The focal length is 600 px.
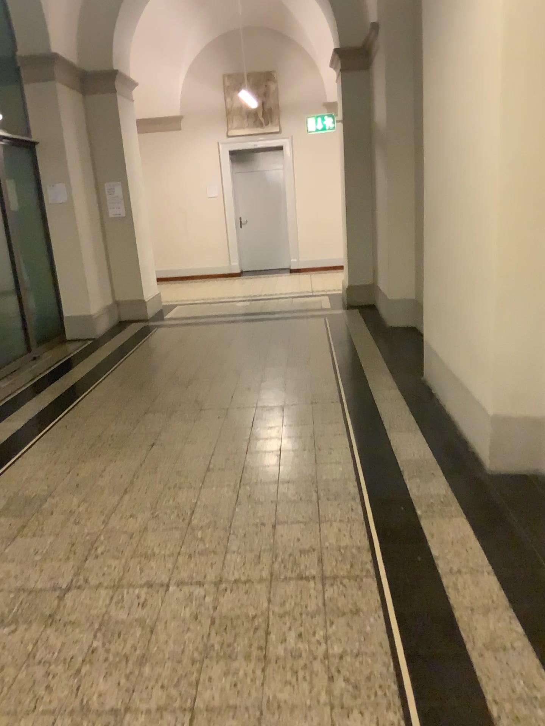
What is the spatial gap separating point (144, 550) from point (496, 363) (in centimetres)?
185

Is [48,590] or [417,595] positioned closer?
[417,595]

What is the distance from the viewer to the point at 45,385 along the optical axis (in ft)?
16.4

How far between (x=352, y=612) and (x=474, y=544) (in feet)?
2.14

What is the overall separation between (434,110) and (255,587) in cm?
306

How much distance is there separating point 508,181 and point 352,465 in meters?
1.60

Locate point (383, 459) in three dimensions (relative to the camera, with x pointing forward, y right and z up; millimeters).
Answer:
(3303, 613, -572)

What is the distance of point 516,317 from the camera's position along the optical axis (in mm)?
2752

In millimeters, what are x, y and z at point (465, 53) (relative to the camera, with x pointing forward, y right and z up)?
(3000, 966, 1499)

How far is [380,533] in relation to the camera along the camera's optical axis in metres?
2.60

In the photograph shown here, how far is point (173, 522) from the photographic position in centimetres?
281

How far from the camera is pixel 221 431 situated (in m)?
3.88

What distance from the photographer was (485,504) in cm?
275

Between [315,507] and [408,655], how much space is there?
998mm

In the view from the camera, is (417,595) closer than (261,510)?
Yes

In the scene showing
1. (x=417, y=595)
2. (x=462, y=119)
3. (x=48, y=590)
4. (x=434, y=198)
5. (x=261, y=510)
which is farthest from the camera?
(x=434, y=198)

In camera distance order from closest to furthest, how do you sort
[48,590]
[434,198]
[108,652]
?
1. [108,652]
2. [48,590]
3. [434,198]

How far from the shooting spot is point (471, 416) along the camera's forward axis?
339 centimetres

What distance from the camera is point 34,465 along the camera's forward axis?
358 centimetres

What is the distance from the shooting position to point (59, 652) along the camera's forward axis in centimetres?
204

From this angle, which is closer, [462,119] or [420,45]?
[462,119]

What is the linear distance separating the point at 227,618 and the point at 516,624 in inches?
38.6

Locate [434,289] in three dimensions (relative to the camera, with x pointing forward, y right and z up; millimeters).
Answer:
(4148, 1121, 453)
